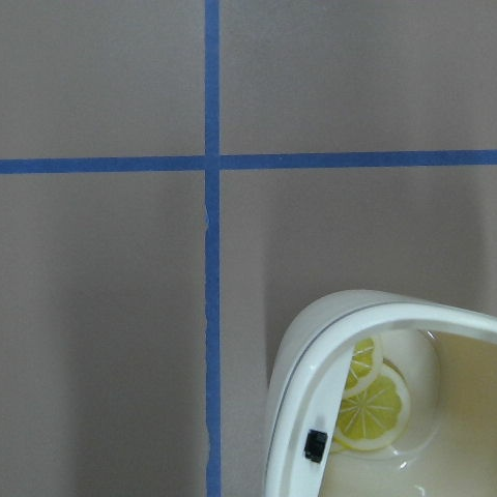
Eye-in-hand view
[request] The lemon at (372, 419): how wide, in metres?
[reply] 0.04 m
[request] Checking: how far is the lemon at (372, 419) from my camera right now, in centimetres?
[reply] 31 cm
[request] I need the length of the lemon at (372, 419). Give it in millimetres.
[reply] 57 mm
